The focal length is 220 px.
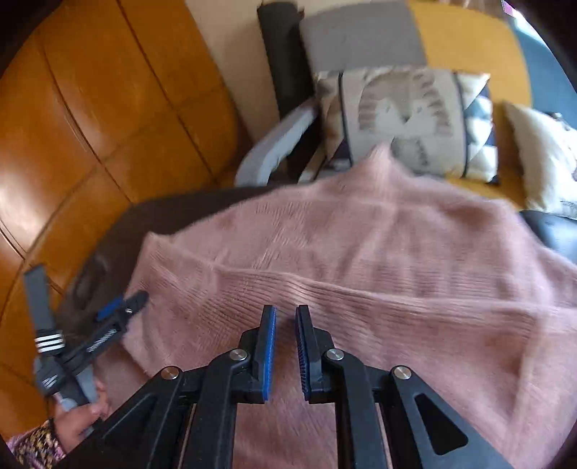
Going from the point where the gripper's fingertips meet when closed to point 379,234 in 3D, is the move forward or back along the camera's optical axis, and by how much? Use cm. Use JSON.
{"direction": "forward", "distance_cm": 3.0}

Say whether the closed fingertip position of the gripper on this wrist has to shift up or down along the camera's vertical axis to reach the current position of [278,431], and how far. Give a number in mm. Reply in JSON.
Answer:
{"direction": "down", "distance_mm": 69}

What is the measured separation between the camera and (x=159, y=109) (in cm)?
63.4

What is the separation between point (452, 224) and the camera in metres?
0.136

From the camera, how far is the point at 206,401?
0.051 metres

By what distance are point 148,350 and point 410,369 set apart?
0.680 feet

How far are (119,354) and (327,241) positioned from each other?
10.00 inches

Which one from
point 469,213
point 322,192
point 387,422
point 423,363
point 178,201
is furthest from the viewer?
point 178,201

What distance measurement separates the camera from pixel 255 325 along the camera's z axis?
136mm

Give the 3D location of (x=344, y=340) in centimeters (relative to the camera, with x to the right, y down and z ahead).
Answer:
(3.3, 5.0, 11.2)

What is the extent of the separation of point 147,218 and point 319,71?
653 mm

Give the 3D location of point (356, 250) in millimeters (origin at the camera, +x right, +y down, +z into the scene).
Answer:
(54, 1, 160)

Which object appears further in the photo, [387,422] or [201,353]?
[201,353]

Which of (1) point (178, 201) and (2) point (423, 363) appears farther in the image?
(1) point (178, 201)

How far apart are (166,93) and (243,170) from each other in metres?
0.651

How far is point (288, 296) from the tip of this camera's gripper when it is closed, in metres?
0.013

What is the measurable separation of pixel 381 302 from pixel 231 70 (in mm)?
1206

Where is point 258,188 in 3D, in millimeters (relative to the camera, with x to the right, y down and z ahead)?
(-36, -86, 302)

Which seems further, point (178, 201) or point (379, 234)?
point (178, 201)

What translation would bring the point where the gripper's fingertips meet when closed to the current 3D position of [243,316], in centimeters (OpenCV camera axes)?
(-2.8, 0.8, 1.4)

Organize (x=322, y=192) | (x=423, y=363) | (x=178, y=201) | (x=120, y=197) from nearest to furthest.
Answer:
1. (x=423, y=363)
2. (x=322, y=192)
3. (x=178, y=201)
4. (x=120, y=197)

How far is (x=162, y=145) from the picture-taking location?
2.292 feet

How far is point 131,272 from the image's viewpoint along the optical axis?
0.305 m

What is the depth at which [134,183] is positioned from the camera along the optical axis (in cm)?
63.5

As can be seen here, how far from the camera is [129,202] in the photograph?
2.078 ft

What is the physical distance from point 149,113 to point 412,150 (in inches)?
34.66

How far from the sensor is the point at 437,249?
13.2cm
